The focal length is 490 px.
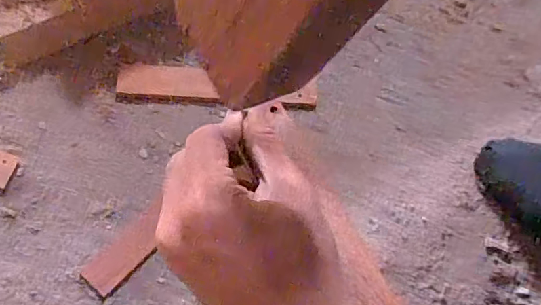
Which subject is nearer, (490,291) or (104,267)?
(104,267)

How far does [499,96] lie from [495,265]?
0.194 m

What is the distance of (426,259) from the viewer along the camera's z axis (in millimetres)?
507

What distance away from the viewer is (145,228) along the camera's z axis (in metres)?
0.479

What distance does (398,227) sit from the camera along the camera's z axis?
512mm

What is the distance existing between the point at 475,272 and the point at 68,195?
1.372ft

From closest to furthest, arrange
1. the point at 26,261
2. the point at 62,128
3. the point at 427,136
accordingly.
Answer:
the point at 26,261, the point at 62,128, the point at 427,136

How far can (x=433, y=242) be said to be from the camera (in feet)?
1.686

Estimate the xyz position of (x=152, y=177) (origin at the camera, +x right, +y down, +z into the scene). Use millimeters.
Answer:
(-125, 26, 500)

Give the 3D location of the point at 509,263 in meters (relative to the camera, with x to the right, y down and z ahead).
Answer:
(0.237, 0.113, 0.517)

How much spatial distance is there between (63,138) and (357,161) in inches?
12.38

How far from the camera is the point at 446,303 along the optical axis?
0.494 m

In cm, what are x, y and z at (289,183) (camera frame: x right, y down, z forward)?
(0.8, 1.5, 23.8)

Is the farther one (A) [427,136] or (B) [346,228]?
(A) [427,136]

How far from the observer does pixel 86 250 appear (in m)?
0.463

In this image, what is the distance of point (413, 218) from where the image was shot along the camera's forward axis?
51.8 centimetres

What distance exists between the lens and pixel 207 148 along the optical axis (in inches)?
8.79

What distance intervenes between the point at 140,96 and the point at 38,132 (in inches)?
4.56

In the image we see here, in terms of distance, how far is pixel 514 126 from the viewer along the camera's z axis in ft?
1.890

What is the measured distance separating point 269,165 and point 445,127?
0.372 meters

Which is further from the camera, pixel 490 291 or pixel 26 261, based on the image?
pixel 490 291

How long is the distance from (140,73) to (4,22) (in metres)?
0.147

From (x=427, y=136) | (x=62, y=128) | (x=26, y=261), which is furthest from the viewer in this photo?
(x=427, y=136)
